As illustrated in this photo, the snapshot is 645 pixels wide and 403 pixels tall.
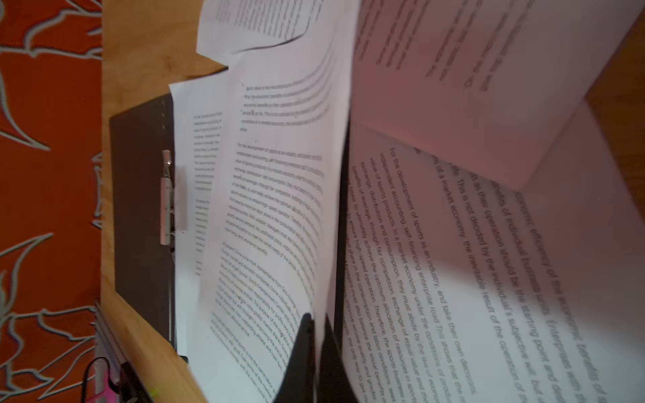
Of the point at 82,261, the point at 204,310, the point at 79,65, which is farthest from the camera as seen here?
the point at 82,261

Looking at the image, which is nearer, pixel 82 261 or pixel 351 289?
pixel 351 289

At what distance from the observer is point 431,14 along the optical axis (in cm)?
11.8

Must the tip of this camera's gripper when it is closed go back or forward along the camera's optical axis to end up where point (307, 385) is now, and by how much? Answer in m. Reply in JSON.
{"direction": "back", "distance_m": 0.034}

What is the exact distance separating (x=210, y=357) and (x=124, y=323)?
0.308m

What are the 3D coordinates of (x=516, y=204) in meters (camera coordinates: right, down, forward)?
(0.090, 0.004, 0.101)

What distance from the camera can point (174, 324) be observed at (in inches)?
11.62

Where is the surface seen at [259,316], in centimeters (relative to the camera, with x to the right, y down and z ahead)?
(-4.9, 9.9, 19.7)

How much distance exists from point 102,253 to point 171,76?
16.92 inches

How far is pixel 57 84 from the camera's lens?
0.438 metres

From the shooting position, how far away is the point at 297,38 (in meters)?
0.167

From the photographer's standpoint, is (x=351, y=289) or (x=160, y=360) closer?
(x=351, y=289)

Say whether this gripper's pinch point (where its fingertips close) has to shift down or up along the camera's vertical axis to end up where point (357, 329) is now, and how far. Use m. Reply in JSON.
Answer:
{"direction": "down", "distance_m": 0.032}

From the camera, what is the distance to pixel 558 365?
0.312ft

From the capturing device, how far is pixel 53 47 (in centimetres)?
42.6

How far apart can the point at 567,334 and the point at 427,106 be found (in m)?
0.111

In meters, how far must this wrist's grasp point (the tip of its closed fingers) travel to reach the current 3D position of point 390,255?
0.062

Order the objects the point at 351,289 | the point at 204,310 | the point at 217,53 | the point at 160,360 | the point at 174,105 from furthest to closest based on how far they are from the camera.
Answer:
the point at 160,360, the point at 174,105, the point at 204,310, the point at 217,53, the point at 351,289

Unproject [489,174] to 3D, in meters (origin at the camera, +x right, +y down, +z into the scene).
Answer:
(0.082, -0.009, 0.106)

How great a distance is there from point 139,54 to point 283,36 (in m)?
0.299

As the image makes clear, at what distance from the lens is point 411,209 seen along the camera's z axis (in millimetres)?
126

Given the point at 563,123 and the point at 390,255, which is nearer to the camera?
the point at 563,123

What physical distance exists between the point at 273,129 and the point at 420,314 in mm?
155

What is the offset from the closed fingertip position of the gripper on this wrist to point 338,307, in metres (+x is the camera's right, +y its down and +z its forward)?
(0.017, 0.021, 0.061)

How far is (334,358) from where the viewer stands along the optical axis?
6.8cm

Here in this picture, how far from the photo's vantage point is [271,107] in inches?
7.17

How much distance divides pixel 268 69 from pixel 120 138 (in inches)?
14.24
